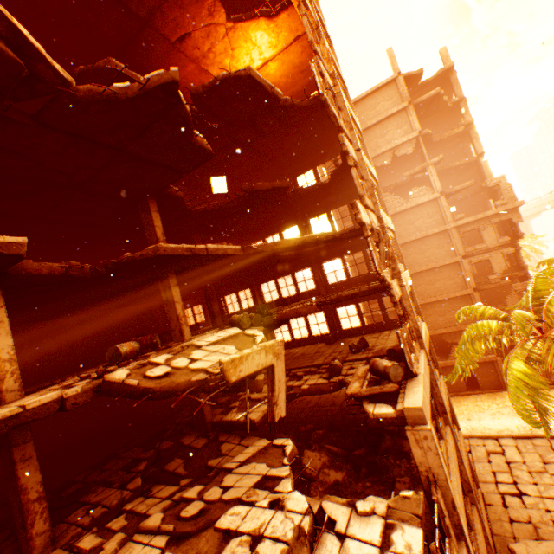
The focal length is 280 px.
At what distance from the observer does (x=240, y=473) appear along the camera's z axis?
22.8 feet

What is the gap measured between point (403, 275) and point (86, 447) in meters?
15.3

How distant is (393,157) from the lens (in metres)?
29.8

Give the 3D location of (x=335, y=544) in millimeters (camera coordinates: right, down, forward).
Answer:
(909, 4167, 4309)

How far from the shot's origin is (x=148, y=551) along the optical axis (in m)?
4.90

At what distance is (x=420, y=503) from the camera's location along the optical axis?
4.91m

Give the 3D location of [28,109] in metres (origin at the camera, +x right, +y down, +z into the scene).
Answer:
(-8.06, -5.43, 8.98)

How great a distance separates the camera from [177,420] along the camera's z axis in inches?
446

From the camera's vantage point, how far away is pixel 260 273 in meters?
20.0

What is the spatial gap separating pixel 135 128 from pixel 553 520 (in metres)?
22.3

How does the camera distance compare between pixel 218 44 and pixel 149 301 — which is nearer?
pixel 218 44

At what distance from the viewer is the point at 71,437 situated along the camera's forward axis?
12.8 m

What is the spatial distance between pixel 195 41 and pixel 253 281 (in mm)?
13432

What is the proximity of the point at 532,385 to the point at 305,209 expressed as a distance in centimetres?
1397

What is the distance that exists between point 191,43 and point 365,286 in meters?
12.5

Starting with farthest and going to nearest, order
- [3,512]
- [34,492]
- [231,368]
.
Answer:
[3,512], [34,492], [231,368]

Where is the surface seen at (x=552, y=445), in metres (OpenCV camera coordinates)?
(16.41, 10.02, 16.48)

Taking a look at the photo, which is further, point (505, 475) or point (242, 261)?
point (505, 475)

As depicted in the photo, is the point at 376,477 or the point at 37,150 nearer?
the point at 37,150

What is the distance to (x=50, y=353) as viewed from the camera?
13047mm

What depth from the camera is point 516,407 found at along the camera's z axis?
449 inches

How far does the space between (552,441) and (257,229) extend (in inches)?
892

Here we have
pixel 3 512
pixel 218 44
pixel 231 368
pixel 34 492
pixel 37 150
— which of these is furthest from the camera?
pixel 218 44
